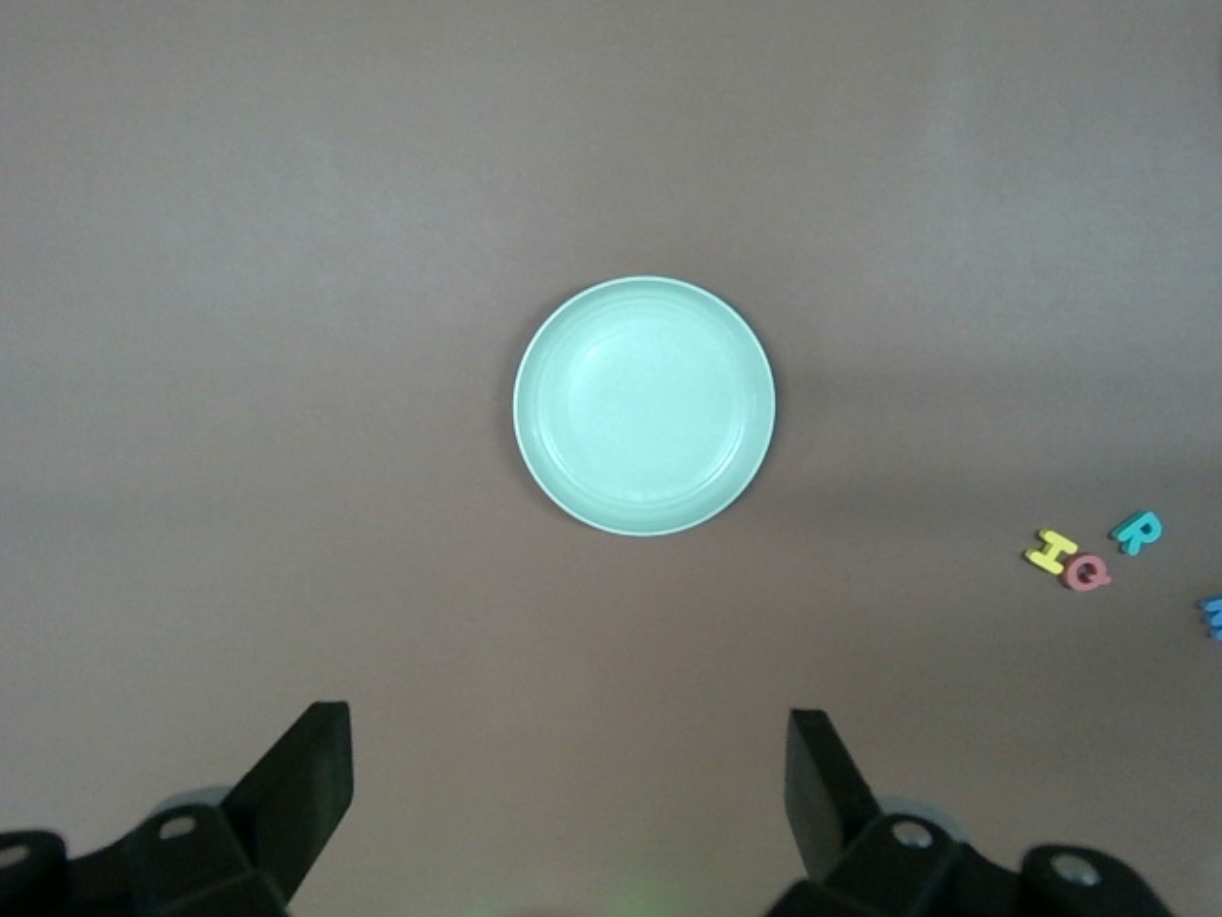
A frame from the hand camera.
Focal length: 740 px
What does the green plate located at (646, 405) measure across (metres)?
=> Just about 0.201 m.
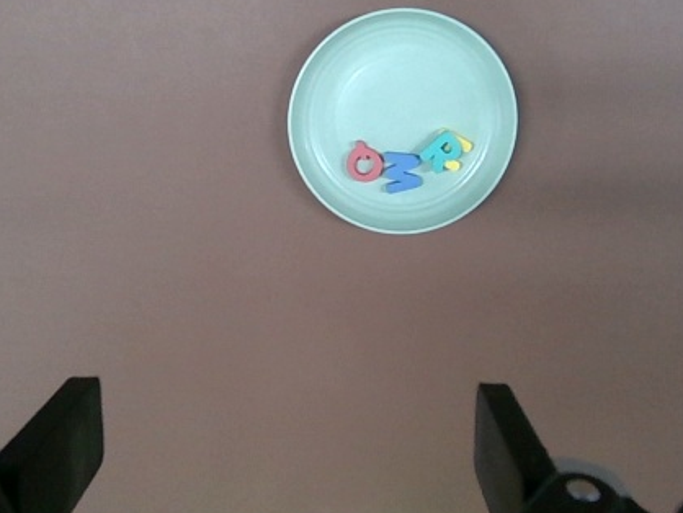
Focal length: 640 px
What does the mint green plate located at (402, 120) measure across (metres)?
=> Just about 0.200 m.
